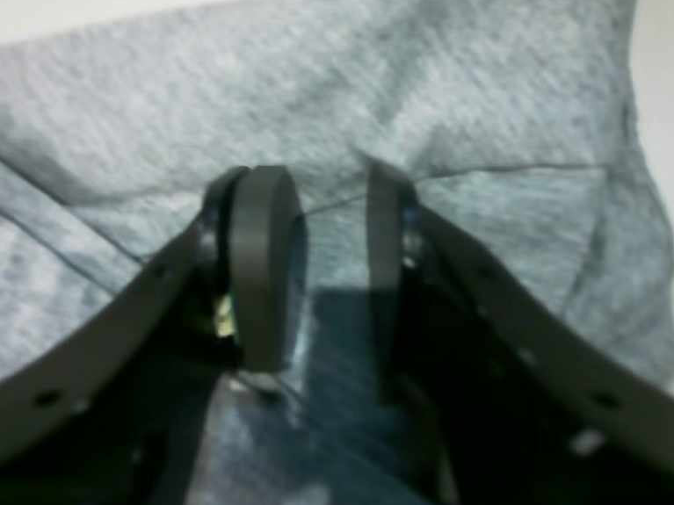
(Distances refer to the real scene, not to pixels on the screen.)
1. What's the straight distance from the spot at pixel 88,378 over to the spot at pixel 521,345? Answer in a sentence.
The spot at pixel 88,378 and the spot at pixel 521,345 sit about 0.056 metres from each other.
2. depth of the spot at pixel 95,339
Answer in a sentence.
Relative to the camera, the spot at pixel 95,339 sits at a depth of 0.070 metres.
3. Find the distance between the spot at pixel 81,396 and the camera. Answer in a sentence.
The z-distance from the camera to the spot at pixel 81,396 is 0.058 metres.
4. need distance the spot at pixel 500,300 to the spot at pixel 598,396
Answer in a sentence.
The vector from the spot at pixel 500,300 to the spot at pixel 598,396 has a length of 0.022 metres.
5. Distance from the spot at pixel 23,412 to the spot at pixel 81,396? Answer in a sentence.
The distance separating the spot at pixel 81,396 and the spot at pixel 23,412 is roughly 0.006 metres.
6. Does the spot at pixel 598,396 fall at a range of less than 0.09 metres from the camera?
yes
